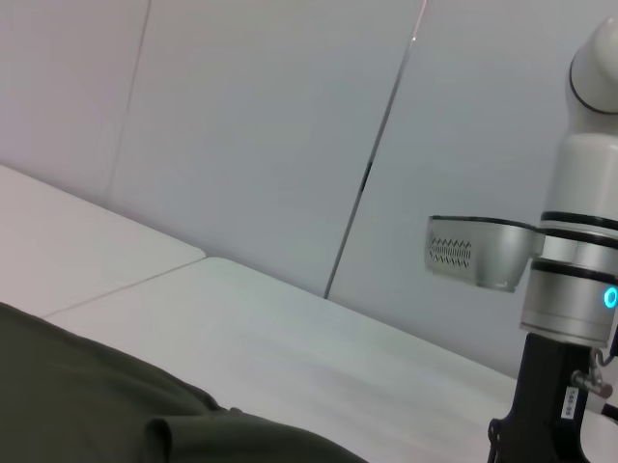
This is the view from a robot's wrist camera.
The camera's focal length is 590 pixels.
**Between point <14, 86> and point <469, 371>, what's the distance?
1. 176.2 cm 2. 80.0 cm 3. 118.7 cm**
2.

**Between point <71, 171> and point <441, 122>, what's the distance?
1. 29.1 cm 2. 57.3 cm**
2.

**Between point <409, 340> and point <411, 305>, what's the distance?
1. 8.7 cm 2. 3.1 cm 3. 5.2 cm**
3.

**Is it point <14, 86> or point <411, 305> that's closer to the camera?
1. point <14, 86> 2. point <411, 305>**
2.

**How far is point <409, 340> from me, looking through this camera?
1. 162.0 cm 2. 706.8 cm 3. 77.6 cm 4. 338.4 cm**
3.

